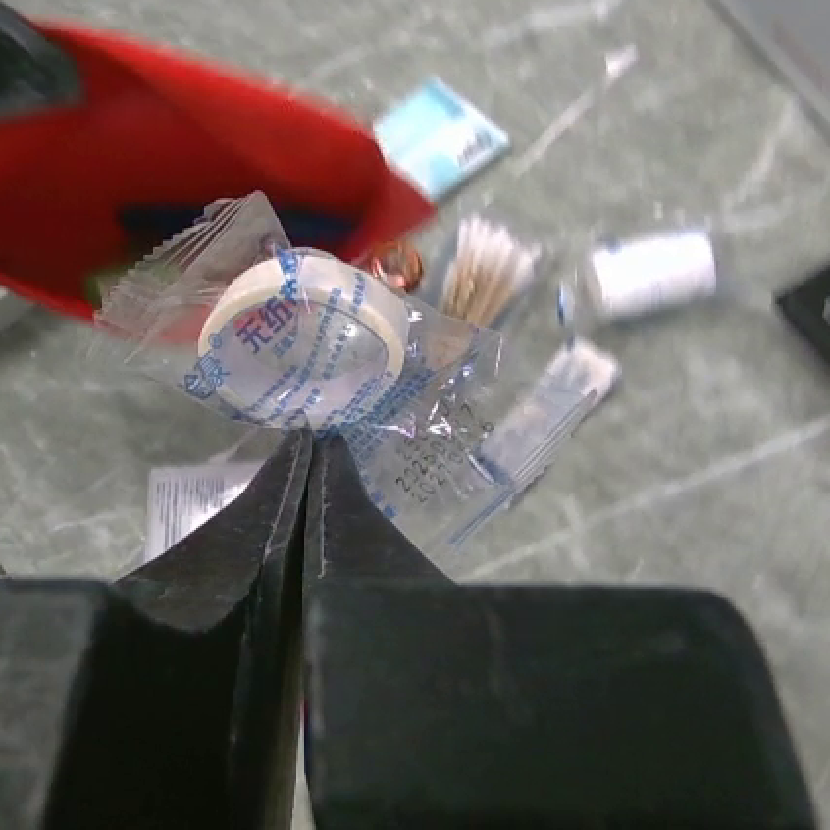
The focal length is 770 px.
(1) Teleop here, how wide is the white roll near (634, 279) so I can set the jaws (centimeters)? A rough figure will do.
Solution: 3 cm
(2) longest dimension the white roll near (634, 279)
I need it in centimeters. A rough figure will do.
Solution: My estimate is 6 cm.
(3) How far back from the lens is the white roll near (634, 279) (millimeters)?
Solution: The white roll near (634, 279) sits about 346 mm away.
